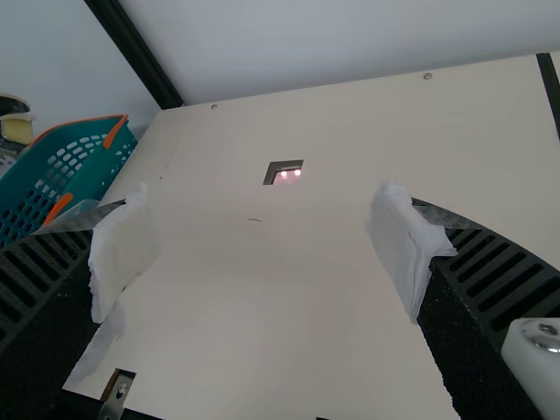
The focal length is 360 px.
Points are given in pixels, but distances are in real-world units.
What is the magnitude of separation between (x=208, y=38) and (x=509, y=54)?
0.571 meters

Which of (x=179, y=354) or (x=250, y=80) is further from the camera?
(x=250, y=80)

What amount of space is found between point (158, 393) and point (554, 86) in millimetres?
684

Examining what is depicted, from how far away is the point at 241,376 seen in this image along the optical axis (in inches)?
16.56

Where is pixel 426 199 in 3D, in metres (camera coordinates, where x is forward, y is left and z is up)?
(0.473, -0.195, 0.015)

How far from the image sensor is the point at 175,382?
44.5 cm

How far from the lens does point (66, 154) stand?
92.4 centimetres

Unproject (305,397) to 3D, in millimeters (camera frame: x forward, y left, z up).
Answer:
(382, -27, -201)

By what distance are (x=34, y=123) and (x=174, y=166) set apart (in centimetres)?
72.5

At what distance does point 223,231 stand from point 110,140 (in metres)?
0.375

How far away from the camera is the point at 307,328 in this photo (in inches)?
16.75

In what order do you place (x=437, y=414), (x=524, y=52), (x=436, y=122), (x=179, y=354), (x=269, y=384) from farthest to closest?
(x=524, y=52), (x=436, y=122), (x=179, y=354), (x=269, y=384), (x=437, y=414)

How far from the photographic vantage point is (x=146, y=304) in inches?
21.02

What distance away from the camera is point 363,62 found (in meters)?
0.698

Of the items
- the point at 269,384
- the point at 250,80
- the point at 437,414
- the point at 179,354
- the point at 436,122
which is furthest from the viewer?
the point at 250,80

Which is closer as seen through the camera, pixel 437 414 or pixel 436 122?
pixel 437 414

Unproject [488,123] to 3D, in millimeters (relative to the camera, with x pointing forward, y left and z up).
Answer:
(508, -300, 124)

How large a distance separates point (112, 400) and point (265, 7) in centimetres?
68.0

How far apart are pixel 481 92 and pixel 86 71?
2.908ft

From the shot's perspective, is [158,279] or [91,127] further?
[91,127]

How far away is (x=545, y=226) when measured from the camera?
0.397m

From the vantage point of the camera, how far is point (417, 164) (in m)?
0.510

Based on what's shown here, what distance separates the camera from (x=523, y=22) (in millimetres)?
570
